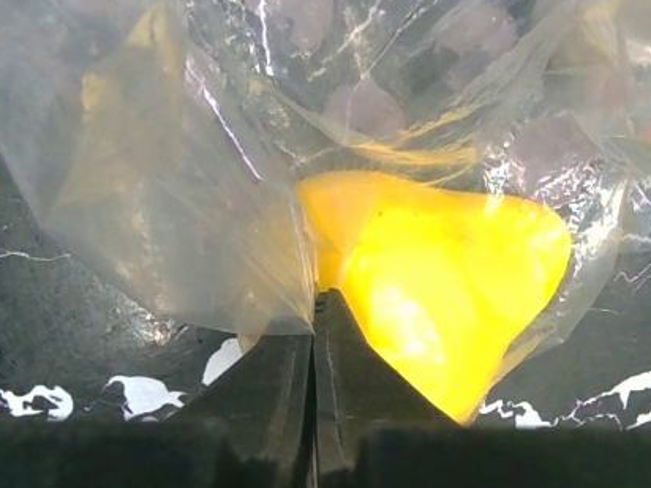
Which object, the spot at (x=585, y=63) or the spot at (x=327, y=277), has more distance to the camera? Return JSON.

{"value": "spot at (x=585, y=63)"}

Is the spot at (x=492, y=15) nearer than 20 inches to the camera or not? Return JSON.

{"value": true}

How far off is the spot at (x=321, y=327) from whoever took this picture (inches)? Roughly is fine. Return JSON.

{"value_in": 5}

Does the gap between the lens and the spot at (x=353, y=326) exceed 10 inches? Return JSON.

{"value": false}

Determine the distance from the spot at (x=321, y=327) to the spot at (x=585, y=63). [inches] Roughly is fine. Return JSON.

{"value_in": 6}

